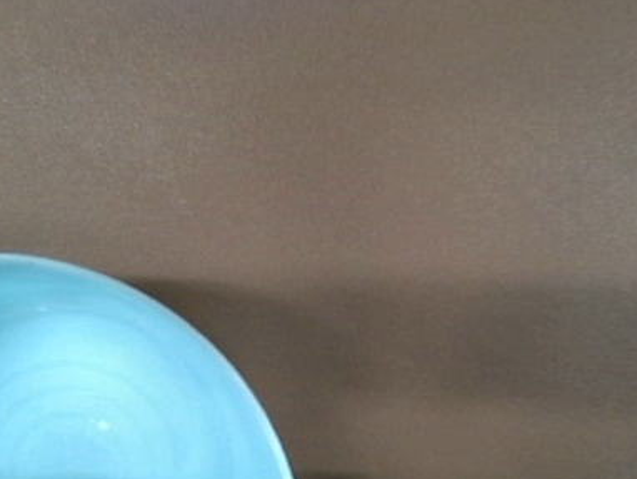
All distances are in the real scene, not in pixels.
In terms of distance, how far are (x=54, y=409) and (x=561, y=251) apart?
0.137 metres

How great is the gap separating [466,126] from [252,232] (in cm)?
6.0

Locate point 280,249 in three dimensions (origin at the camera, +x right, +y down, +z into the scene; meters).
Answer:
(-0.010, 0.003, 0.164)

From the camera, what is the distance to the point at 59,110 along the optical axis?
160 mm

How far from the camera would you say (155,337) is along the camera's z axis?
0.511 feet

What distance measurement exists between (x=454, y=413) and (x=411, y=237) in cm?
4.7

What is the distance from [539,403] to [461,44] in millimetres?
94

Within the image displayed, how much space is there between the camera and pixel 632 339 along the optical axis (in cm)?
17.0

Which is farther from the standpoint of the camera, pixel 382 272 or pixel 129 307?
pixel 382 272

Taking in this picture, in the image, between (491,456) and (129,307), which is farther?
(491,456)

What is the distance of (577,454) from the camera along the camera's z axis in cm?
17.0

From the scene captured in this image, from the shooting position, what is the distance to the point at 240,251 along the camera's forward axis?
0.536 ft

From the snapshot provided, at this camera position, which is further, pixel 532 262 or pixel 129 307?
pixel 532 262

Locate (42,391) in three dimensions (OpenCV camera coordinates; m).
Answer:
(-0.071, 0.039, 0.159)

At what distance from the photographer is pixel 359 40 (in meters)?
0.164

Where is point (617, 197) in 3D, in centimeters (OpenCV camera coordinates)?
(7.6, -1.0, 16.9)

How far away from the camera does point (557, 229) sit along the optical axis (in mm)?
168

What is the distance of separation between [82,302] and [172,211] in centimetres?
3.2

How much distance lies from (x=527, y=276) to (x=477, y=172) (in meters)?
0.030

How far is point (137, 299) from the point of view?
127 mm

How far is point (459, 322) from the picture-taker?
0.550 ft
